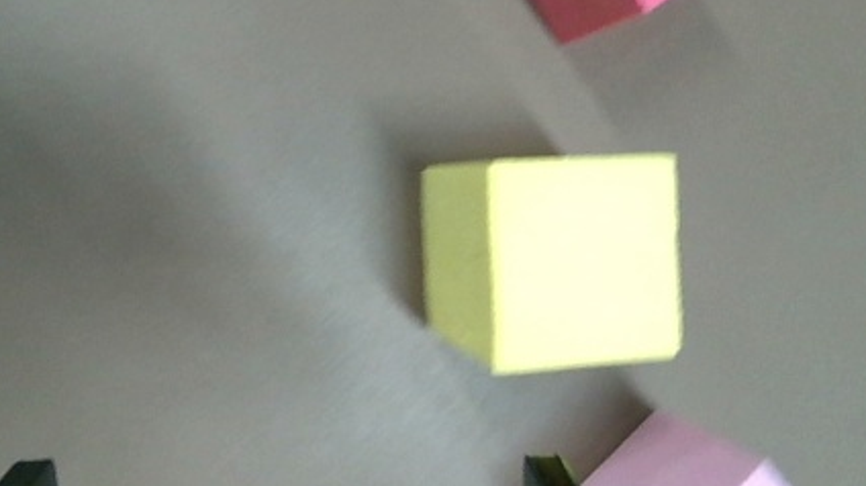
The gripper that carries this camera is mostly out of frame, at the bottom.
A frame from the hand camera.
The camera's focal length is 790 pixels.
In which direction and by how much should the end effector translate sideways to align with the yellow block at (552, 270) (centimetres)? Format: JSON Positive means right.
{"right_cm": 7.0}
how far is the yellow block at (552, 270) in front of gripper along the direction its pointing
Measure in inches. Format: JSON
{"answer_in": 2.5}
